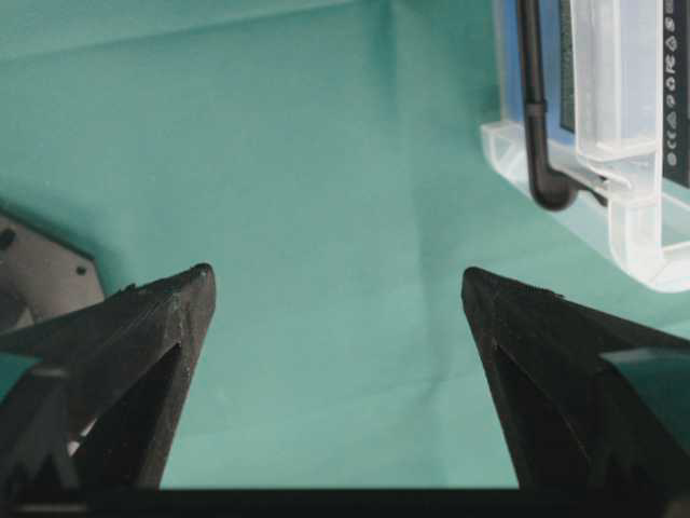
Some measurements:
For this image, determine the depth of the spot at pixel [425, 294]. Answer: 43.7 cm.
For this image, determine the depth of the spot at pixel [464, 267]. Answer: 43.5 cm.
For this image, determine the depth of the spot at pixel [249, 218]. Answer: 39.7 cm.
